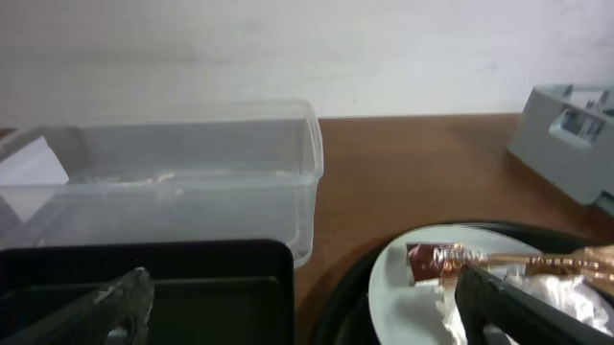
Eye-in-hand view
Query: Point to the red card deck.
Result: Not visible.
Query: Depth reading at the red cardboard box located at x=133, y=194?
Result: No red cardboard box in this image.
Query: Find the round black tray and give the pixel.
Result: x=341, y=297
Query: Tell me how far into the scene the brown wrapper located at x=436, y=264 sits, measured from the camera.
Result: 10.3 in.
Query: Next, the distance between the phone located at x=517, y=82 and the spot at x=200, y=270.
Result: Not in the image.
Query: Does this frame include the plate?
Result: Yes.
Query: From where this photo was taken, how far away is the shallow black tray located at x=173, y=278?
Result: 11.3 in.
Query: Tell me how far into the scene the spot at x=69, y=287 sits, measured from the camera.
Result: 11.0 in.
